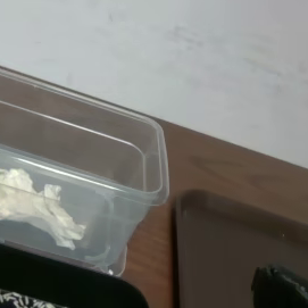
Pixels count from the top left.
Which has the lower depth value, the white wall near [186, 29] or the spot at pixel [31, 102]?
The spot at pixel [31, 102] is nearer the lens.

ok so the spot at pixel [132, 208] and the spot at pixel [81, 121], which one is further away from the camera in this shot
Farther: the spot at pixel [81, 121]

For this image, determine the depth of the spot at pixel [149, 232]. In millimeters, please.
The camera is 400 mm from the spot at pixel [149, 232].

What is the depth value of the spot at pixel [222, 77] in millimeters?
It's about 618 mm away.

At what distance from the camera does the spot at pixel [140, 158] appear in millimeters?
Approximately 383 mm.

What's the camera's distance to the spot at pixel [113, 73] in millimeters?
It's roughly 603 mm from the lens.

